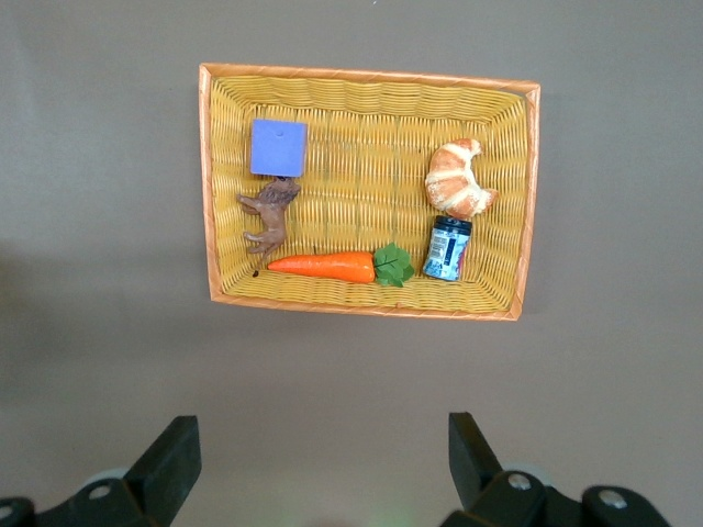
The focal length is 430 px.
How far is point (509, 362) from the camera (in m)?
0.61
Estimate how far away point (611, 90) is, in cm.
53.7
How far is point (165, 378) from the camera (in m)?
0.62
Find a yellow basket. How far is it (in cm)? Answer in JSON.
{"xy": [221, 175], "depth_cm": 51.8}
